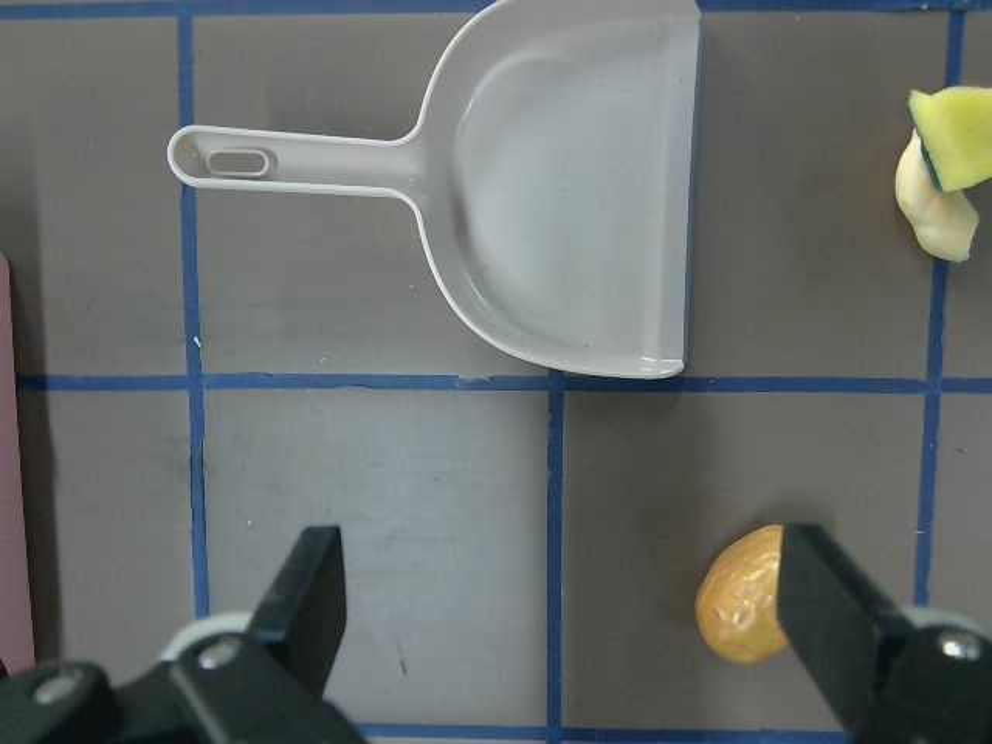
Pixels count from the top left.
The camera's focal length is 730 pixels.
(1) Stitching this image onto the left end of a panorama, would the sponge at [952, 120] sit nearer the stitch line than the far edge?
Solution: Yes
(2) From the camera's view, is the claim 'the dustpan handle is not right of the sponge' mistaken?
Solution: No
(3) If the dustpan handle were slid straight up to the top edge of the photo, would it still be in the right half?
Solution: No
